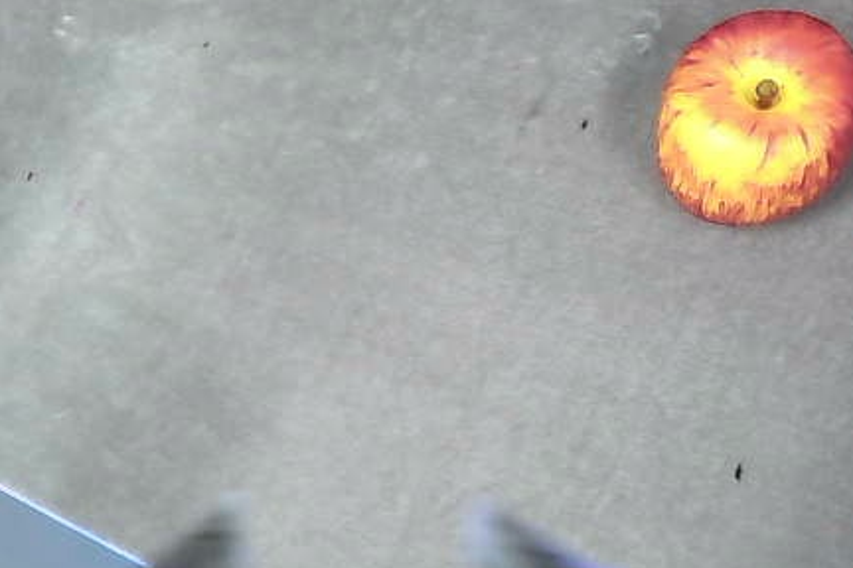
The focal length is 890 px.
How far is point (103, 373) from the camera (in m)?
0.434
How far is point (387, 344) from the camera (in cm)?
39.1
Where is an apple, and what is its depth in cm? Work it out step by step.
Position in the image: (761, 119)
Edge pixels: (759, 10), (759, 223)
Apparent size = 223 − 10 = 213 px
Actual size ≈ 7.5 cm
Depth = focal length × actual size / apparent size = 890 × 7.5 / 213 = 31.3 cm
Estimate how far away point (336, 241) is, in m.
0.418
